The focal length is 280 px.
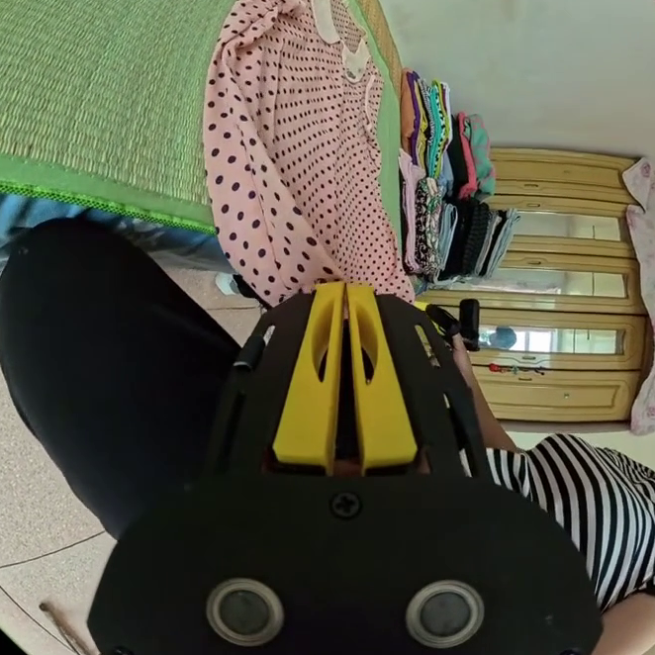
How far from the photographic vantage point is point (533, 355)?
5.457ft

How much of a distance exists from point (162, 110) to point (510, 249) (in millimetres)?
2116

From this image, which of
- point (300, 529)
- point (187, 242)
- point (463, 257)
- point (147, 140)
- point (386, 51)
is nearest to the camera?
point (300, 529)

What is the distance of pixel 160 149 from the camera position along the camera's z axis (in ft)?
0.61

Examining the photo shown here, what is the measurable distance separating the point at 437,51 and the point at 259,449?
1637 mm

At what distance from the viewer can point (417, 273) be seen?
3.996ft

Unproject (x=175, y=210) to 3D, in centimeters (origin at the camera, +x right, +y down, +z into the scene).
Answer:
(-13.9, -10.1, 21.5)

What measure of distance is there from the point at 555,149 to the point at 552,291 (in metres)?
1.15

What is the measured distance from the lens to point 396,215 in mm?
983

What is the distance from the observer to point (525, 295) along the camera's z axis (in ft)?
5.45

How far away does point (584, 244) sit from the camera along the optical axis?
1.42m

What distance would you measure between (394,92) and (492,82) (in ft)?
2.34

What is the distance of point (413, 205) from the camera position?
1024 millimetres

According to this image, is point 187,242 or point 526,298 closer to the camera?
point 187,242

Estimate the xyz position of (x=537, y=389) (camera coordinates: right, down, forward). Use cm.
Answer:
(150.2, 49.2, 163.8)

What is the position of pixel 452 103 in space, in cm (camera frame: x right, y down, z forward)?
(75.4, -135.5, 122.8)

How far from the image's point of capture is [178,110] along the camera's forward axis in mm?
189

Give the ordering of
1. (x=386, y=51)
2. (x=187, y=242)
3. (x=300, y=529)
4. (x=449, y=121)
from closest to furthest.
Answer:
(x=300, y=529) < (x=187, y=242) < (x=386, y=51) < (x=449, y=121)

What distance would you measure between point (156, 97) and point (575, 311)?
237.0 cm

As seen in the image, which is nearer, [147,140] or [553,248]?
[147,140]

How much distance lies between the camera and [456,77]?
3.259ft

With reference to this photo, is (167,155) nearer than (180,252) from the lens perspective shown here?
Yes

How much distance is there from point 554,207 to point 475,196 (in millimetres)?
742
